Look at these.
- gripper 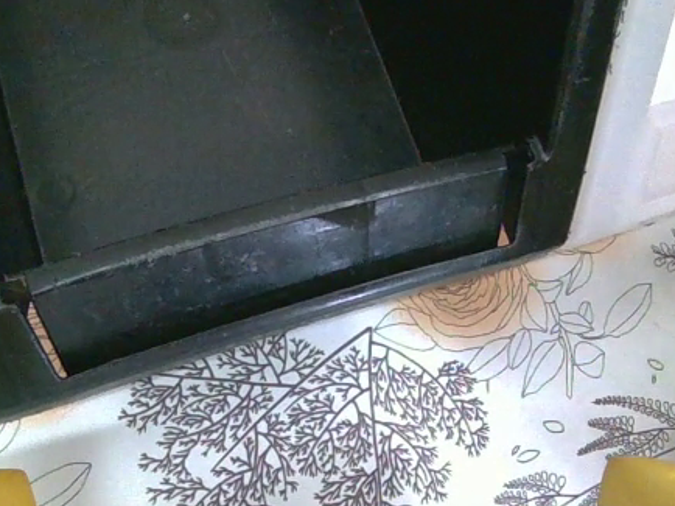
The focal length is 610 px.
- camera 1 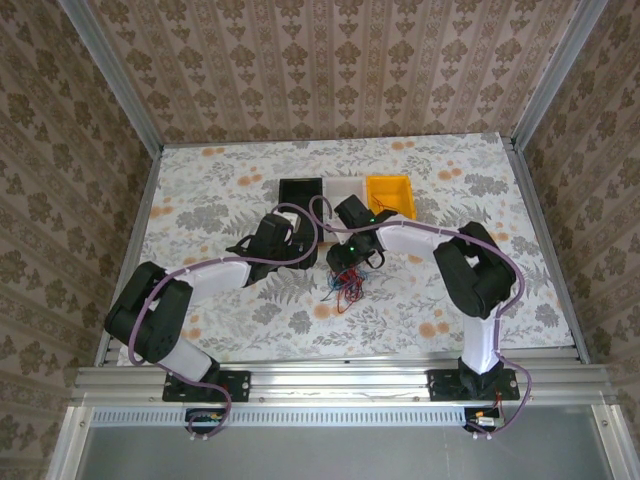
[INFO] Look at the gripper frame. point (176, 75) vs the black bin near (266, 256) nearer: the black bin near (266, 256)
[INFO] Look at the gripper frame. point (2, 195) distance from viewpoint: 12 centimeters
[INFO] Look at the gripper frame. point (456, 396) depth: 15 centimeters
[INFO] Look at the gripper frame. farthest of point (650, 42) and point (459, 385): point (459, 385)
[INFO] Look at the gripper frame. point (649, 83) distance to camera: 12 centimeters
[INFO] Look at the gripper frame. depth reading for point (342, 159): 16 centimeters
